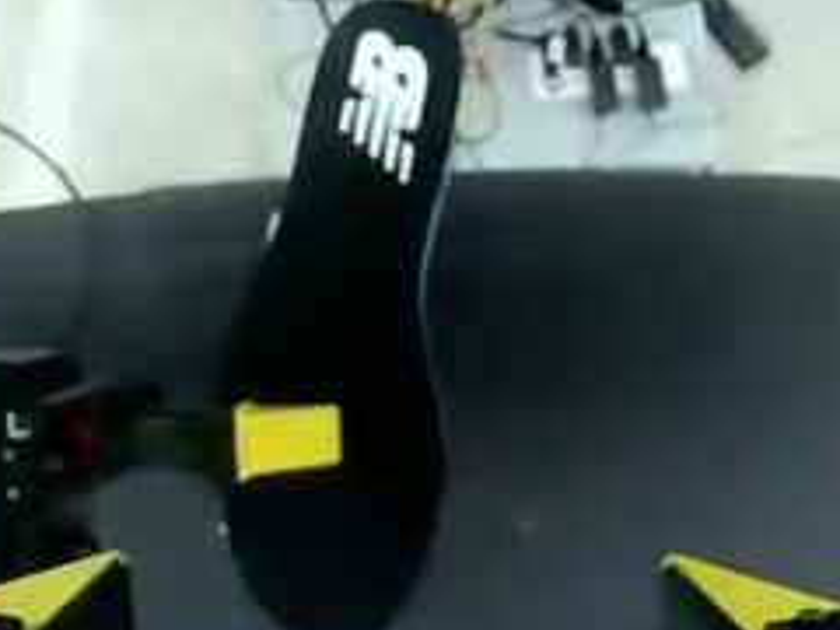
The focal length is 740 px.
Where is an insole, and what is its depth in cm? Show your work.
Location: (348, 309)
Edges: (235, 318), (424, 326)
Size in pixels = sqrt((424 - 235)^2 + (326 - 318)^2) = 189 px
Physical size: about 7.2 cm
Depth = focal length * physical size / size in pixels = 740 * 7.2 / 189 = 28.2 cm
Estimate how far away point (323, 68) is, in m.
0.29
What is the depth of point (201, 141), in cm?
141.6
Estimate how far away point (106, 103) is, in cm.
146.6
